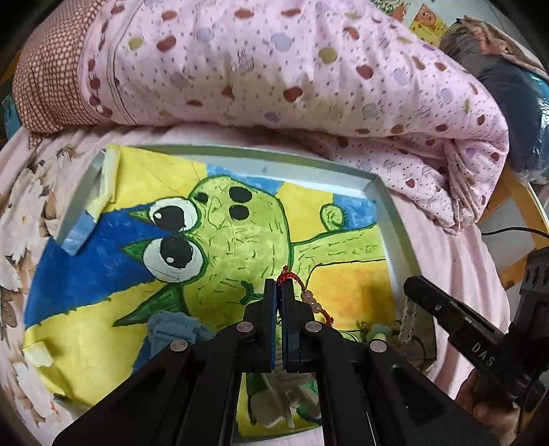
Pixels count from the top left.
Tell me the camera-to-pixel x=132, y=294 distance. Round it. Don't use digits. Fourteen centimetres.
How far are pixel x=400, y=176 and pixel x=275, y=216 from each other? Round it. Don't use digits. Twenty-three centimetres.
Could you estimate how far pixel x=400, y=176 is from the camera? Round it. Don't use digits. Thirty centimetres.
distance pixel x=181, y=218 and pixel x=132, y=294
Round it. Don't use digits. Eight centimetres.
